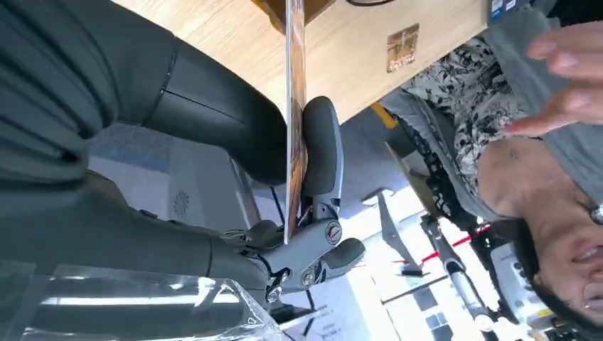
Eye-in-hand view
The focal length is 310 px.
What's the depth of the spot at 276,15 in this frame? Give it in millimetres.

roughly 237 mm

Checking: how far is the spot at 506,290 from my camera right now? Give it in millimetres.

roughly 1494 mm

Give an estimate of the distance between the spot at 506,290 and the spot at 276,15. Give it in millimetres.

roughly 1766 mm

